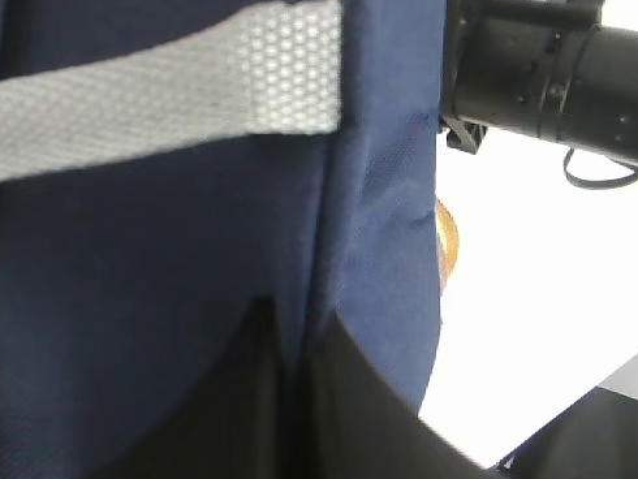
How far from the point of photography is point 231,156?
0.375 feet

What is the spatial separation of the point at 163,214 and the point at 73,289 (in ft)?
0.081

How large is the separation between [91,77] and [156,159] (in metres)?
0.018

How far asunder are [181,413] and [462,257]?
447mm

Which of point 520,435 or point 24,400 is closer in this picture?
point 24,400

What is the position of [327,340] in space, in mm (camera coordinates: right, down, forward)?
(1, 15, 100)

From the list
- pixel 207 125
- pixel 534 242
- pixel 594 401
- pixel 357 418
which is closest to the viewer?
pixel 357 418

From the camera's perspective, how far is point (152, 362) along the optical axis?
0.418ft

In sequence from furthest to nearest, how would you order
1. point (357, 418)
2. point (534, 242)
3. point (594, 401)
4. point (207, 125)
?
1. point (594, 401)
2. point (534, 242)
3. point (207, 125)
4. point (357, 418)

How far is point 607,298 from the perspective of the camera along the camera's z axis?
67.2cm

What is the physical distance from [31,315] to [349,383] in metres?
0.074

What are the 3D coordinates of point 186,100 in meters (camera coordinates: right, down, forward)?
(-0.023, -0.024, 0.108)

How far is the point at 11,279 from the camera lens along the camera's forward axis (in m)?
0.126

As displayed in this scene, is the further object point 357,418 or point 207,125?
point 207,125

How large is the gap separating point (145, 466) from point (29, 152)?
6.8 centimetres

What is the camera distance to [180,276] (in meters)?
0.122

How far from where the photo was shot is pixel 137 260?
0.123 meters

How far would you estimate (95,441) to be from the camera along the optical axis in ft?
0.433

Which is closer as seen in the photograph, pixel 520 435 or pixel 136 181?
pixel 136 181

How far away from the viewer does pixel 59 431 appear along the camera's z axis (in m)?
0.132

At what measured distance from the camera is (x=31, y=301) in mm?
127

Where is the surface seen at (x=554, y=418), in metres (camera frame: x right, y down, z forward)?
(0.218, 0.166, 0.631)

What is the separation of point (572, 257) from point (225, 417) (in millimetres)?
591
